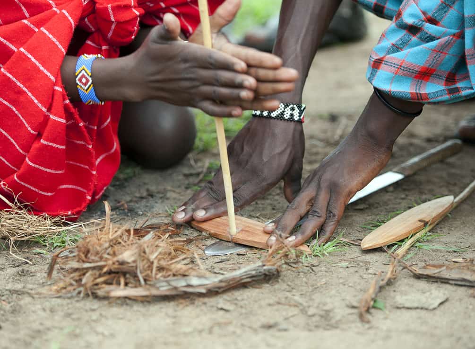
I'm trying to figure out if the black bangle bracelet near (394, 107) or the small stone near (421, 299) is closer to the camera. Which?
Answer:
the small stone
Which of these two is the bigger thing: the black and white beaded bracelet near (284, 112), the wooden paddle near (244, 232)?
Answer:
the wooden paddle
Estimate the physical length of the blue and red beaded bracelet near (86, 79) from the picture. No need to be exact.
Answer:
2 inches
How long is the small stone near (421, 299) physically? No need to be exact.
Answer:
2 inches
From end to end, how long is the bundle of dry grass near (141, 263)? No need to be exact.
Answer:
9 inches
